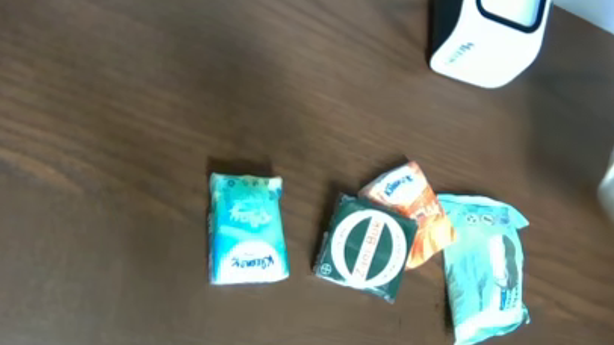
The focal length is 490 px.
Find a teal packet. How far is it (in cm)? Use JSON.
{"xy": [484, 254], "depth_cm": 39.3}
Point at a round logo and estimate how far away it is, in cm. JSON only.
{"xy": [383, 224], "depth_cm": 36.0}
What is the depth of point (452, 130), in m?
0.457
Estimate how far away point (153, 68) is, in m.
0.369
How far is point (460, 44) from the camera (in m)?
0.428
